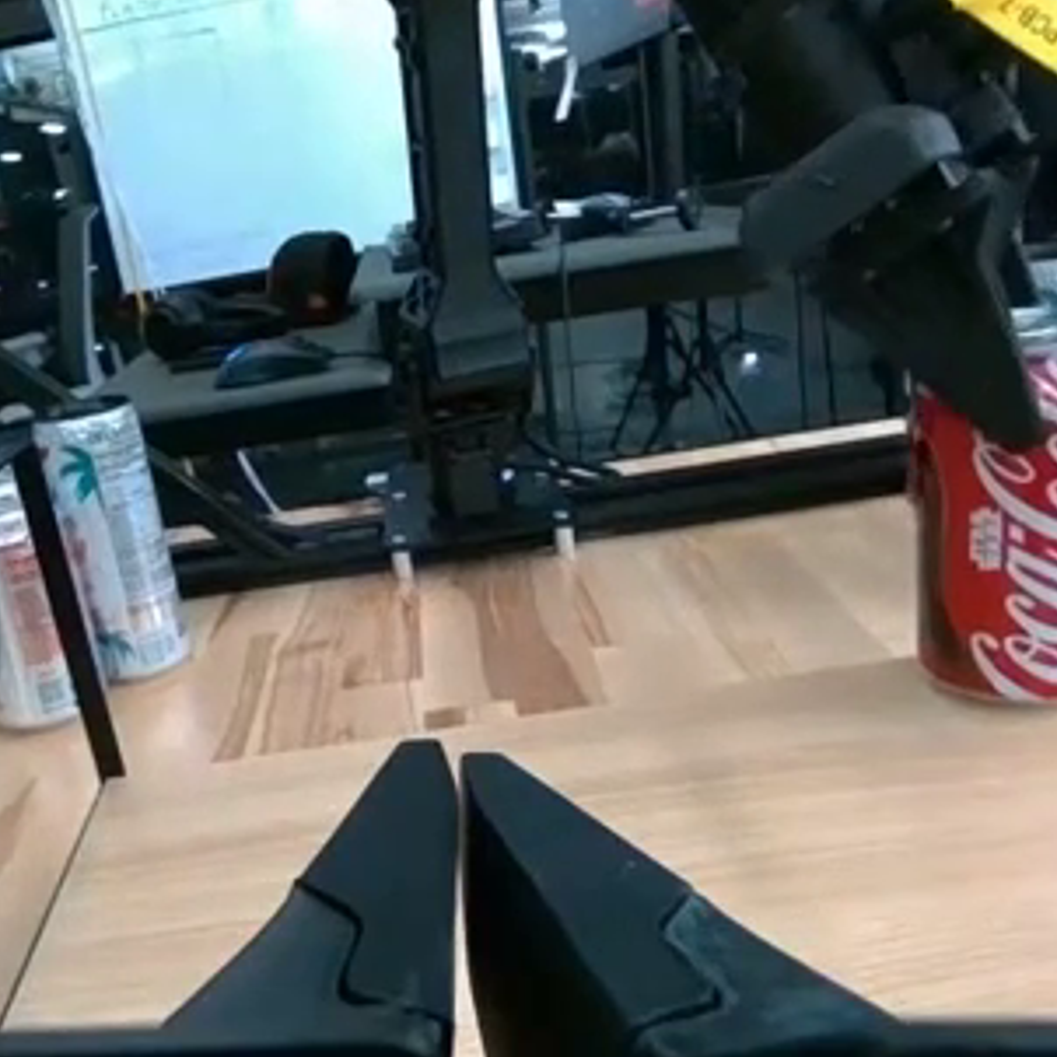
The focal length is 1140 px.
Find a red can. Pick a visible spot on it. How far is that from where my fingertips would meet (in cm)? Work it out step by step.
Where the fingertips would meet: pixel (478, 793), depth ≈ 10.9 cm
Red can: pixel (1030, 512), depth ≈ 35.9 cm
Ahead = object depth - fingertip depth = 35.9 - 10.9 = 25.0 cm
Right of the fingertips ≈ 20.0 cm
Down from the fingertips ≈ -4.6 cm
Total distance = √(ahead² + right² + down²) = √(25.0² + 20.0² + (-4.6)²) = 32.3 cm
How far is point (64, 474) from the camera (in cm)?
59.6
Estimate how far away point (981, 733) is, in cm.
37.0
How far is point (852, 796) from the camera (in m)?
0.35
